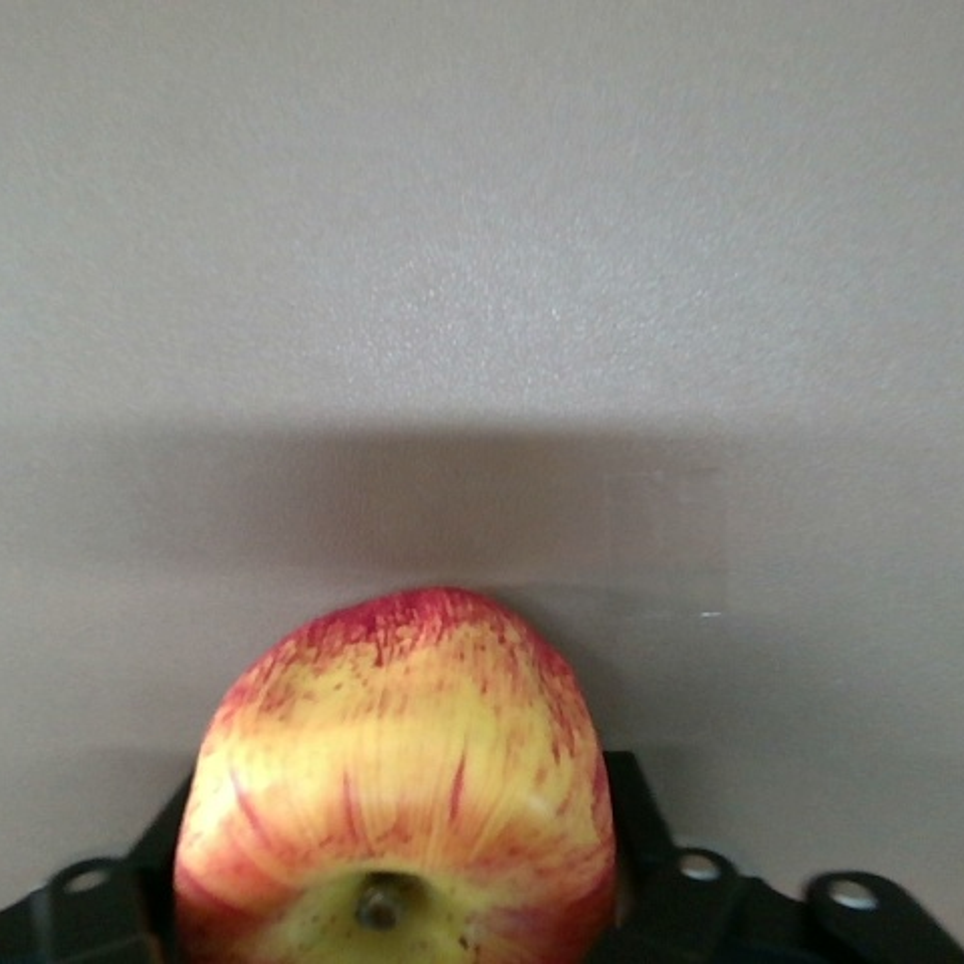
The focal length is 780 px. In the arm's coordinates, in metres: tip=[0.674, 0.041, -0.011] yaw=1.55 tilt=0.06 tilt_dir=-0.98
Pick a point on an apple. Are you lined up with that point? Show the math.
Apple: at (398, 804)
Going straight down, the gripper lands at: (421, 784)
Gap right in the picture ≈ 0.004 m
Gap up in the picture ≈ 0.028 m, after correcting for the viewing angle (in raw pixels, the point is below the landing spot)
Picture right, in the arm's axes = (cos(yaw), sin(yaw)) = (cos(1.55), sin(1.55)) = (0.021, 1.000)
Picture up, in the arm's axes = (-sin(yaw), cos(yaw)) = (-1.000, 0.021)
Move = gap right * picture right + gap up * picture up = 0.004 * (0.021, 1.000) + 0.028 * (-1.000, 0.021) = (-0.028, 0.005) m
Goal = tip + move = (0.674, 0.041) + (-0.028, 0.005) = (0.646, 0.046) m
Distance to move = sqrt((-0.028)^2 + 0.005^2) = 0.028 m
Lined up (within 0.02 m)? 0.028 >= 0.02, so no
